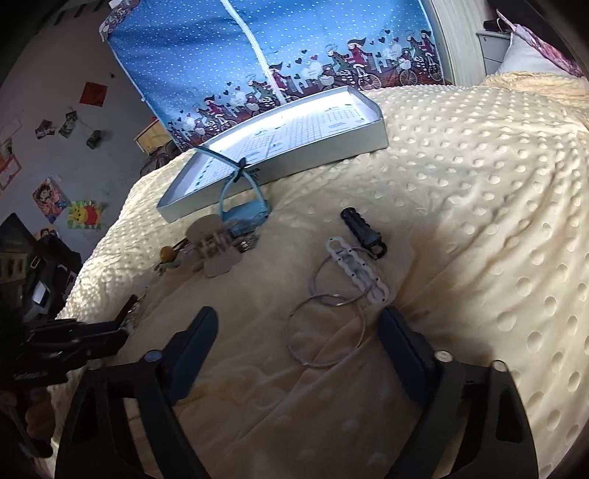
Give the depth of the white scalloped clip @ (363, 273) relative to the camera. [inches]
about 5.1 in
Next, the distance between the white scalloped clip @ (363, 273) and the black clip @ (363, 228). [inches]
about 1.5 in
Give me the depth of the black clip @ (363, 228). [inches]
about 6.0 in
How far back from the lens is point (348, 207), in inches?
about 7.0 in
